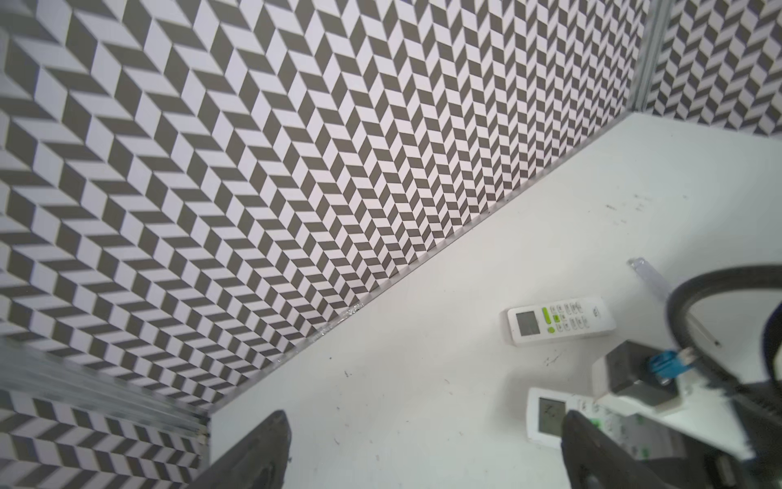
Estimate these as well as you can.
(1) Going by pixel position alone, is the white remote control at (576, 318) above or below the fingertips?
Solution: above
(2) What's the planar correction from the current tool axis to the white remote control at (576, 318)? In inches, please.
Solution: 9 in to the right, 6 in down
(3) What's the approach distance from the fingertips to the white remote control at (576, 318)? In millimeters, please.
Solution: 260 mm
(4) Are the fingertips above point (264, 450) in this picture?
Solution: yes
